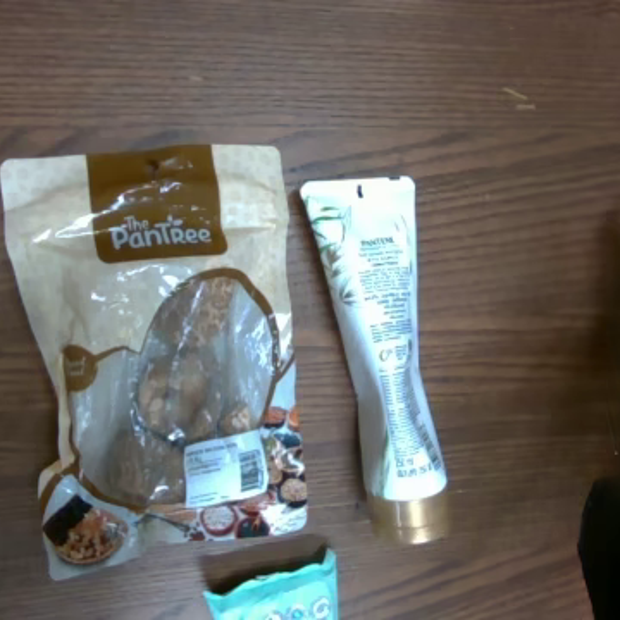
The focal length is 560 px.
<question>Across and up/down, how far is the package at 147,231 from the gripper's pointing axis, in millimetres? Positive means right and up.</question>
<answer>(-69, -20)</answer>
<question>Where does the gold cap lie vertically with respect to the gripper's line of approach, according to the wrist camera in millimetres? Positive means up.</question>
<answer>-170</answer>
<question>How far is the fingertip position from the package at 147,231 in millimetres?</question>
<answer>226</answer>
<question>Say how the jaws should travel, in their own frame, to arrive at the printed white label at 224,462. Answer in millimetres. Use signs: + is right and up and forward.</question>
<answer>(-30, -142, 174)</answer>
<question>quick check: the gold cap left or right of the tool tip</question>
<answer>right</answer>
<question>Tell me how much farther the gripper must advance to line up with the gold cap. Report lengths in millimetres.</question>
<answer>156</answer>
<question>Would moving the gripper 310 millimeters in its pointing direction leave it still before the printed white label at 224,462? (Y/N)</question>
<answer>N</answer>
